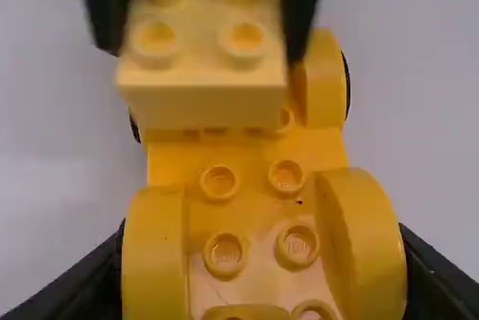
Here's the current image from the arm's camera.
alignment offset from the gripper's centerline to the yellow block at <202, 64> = Left: 0.012 metres, up: 0.048 metres.
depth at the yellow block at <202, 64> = 0.074 metres.
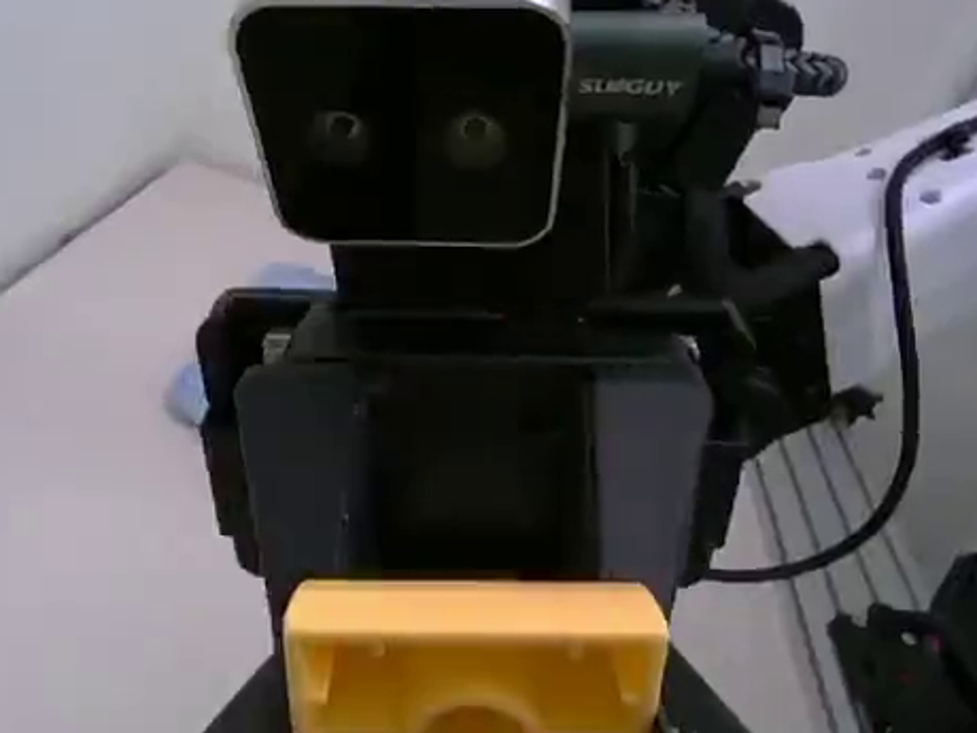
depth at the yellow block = 0.072 metres.
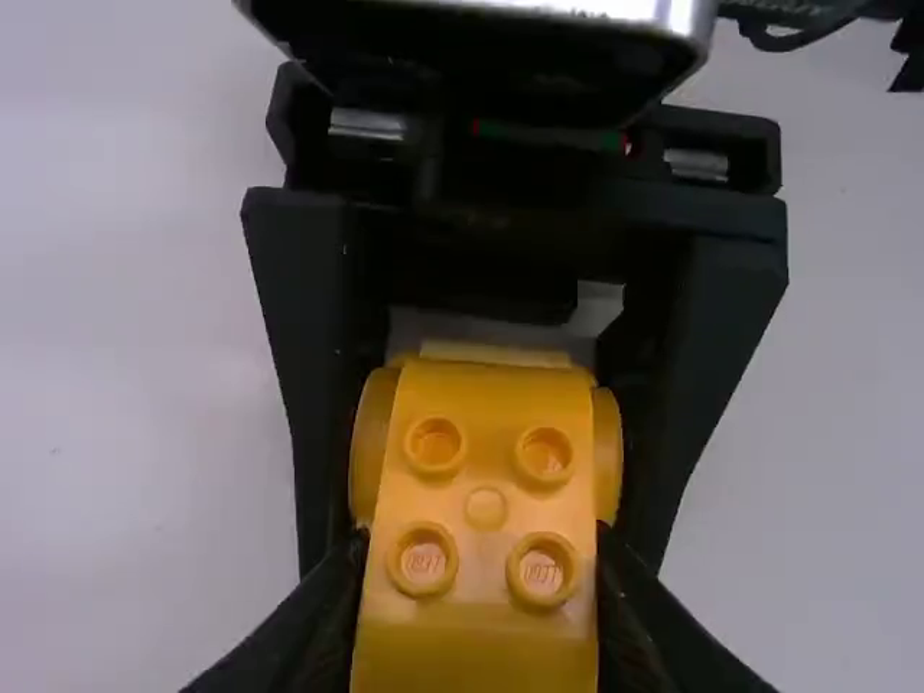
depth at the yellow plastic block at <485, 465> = 0.086 metres.
